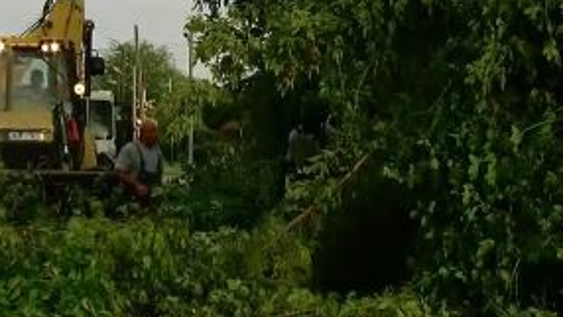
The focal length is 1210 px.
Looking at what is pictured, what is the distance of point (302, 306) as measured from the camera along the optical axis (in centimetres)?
781

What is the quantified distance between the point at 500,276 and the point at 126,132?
1928 cm

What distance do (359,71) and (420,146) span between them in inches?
29.3

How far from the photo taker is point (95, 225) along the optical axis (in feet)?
26.5

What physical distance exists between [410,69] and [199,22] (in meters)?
1.57

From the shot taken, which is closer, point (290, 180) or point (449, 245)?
point (449, 245)

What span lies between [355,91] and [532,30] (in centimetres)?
128

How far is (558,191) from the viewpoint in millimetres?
7891

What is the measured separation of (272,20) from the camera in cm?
865

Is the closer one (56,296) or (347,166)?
(56,296)

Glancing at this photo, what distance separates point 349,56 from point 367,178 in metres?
0.89

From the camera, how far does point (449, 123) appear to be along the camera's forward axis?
27.1 feet

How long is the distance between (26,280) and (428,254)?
9.38 ft

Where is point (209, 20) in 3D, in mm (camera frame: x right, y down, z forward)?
(-535, -1029, 9045)

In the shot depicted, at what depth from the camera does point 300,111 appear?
11.1m

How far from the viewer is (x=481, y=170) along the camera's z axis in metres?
8.10

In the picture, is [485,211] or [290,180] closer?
[485,211]

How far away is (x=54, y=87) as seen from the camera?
1691 centimetres

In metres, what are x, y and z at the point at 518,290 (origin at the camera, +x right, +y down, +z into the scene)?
(1.58, 0.89, 8.36)

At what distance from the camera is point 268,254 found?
27.4 ft

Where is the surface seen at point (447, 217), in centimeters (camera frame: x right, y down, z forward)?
(113, 40, 844)
